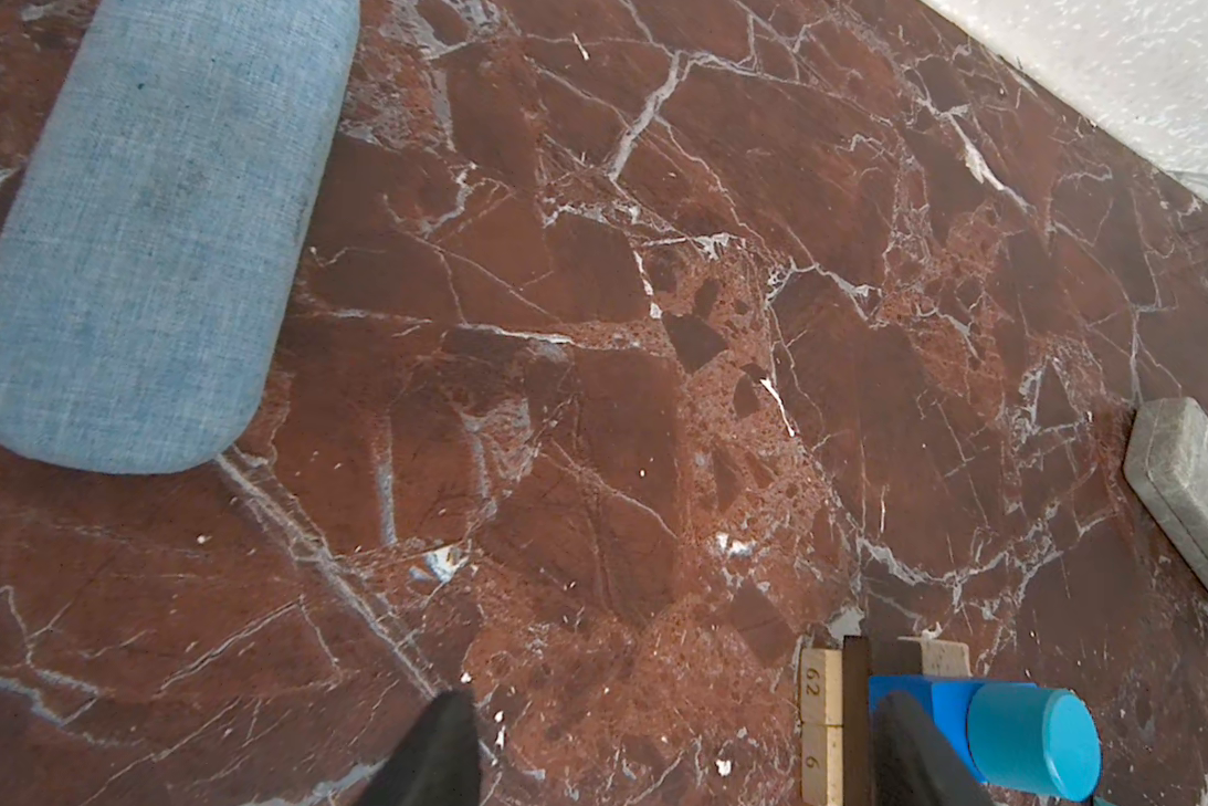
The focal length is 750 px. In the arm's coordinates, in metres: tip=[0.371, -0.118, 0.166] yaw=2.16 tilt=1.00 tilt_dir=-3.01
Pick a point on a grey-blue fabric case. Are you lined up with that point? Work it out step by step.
Grey-blue fabric case: at (163, 187)
Where the gripper would land if lowered straight down: (369, 690)
Gap right in the picture ~ -0.074 m
Gap up in the picture ~ 0.111 m
Picture right, in the arm's axes = (cos(yaw), sin(yaw)) = (cos(2.16), sin(2.16)) = (-0.556, 0.831)
Picture up, in the arm's axes = (-sin(yaw), cos(yaw)) = (-0.831, -0.556)
Move = gap right * picture right + gap up * picture up = -0.074 * (-0.556, 0.831) + 0.111 * (-0.831, -0.556) = (-0.051, -0.123) m
Goal = tip + move = (0.371, -0.118) + (-0.051, -0.123) = (0.320, -0.241) m
Distance to move = sqrt((-0.051)**2 + (-0.123)**2) = 0.133 m
Lined up (within 0.02 m)? 0.133 >= 0.02, so no
